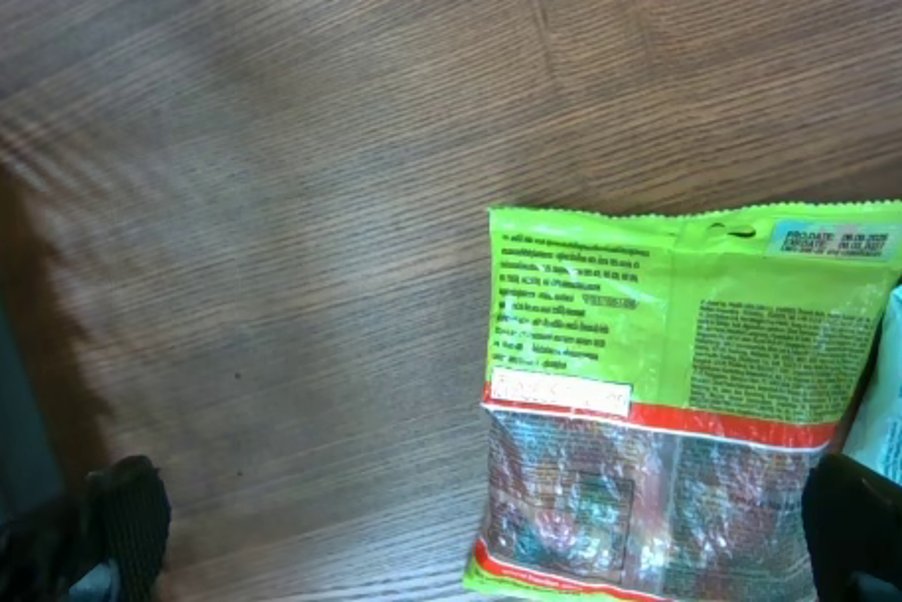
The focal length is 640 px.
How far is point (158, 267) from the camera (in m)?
0.277
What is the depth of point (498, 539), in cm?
24.5
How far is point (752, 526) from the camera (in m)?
0.223
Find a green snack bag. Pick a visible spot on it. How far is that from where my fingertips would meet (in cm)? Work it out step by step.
Where the fingertips would meet: at (483, 491), depth ≈ 9.5 cm
Green snack bag: at (681, 324), depth ≈ 22.0 cm
Ahead = object depth − fingertip depth = 22.0 − 9.5 = 12.5 cm
Right of the fingertips ≈ 6.7 cm
Down from the fingertips ≈ -1.3 cm
Total distance = √(ahead² + right² + down²) = √(12.5² + 6.7² + (-1.3)²) = 14.2 cm
